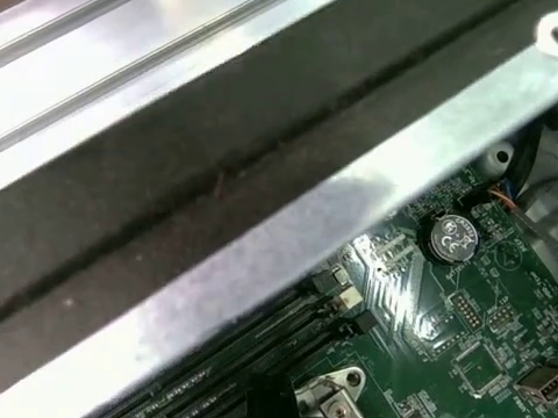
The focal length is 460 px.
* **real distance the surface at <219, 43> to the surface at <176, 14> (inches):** 1.0
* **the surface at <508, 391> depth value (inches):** 7.5
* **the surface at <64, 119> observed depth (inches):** 7.8
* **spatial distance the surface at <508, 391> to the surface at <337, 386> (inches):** 2.8
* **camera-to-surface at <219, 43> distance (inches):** 8.5
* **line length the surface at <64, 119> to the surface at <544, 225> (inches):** 8.9
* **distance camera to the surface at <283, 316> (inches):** 7.1
